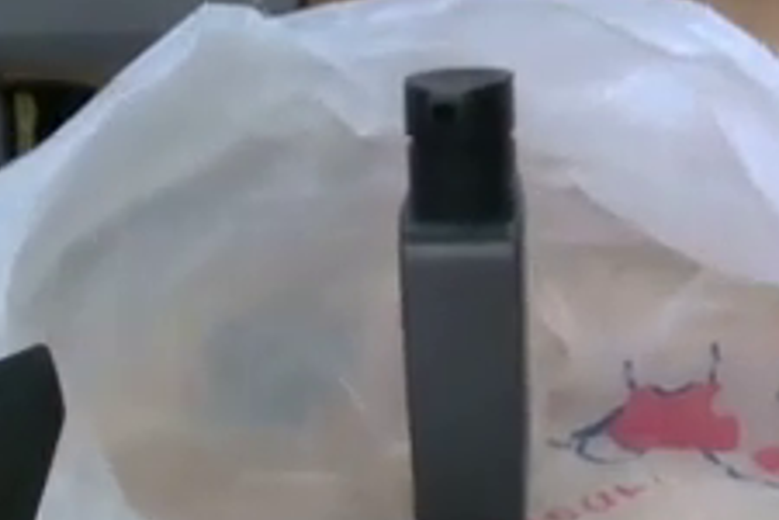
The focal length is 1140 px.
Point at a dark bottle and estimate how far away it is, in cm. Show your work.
Location: (465, 268)
Edge pixels: (403, 301), (524, 301)
Size in the image = 524 - 403 = 121 px
Actual size ≈ 3.5 cm
Depth = focal length × actual size / size in the image = 1140 × 3.5 / 121 = 33.0 cm
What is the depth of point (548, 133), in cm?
39.3
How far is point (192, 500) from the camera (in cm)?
35.1
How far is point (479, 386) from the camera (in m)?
0.338
